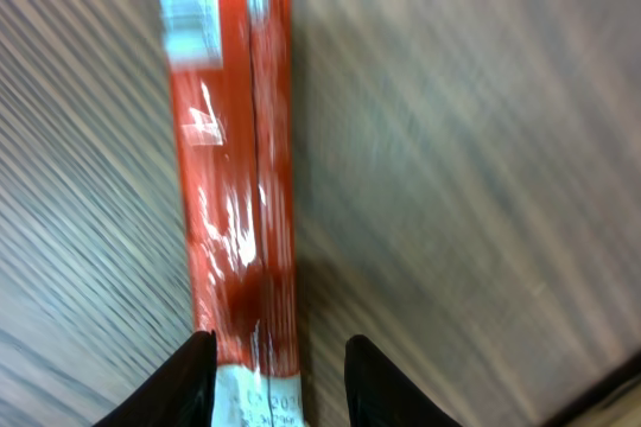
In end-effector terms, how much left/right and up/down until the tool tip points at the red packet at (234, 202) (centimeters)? 1.2 cm left and 3.3 cm up in the end effector's frame.
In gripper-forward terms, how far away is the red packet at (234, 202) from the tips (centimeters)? The red packet at (234, 202): 1.8 cm.
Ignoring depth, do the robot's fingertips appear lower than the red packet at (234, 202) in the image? Yes.
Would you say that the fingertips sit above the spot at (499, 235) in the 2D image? No.
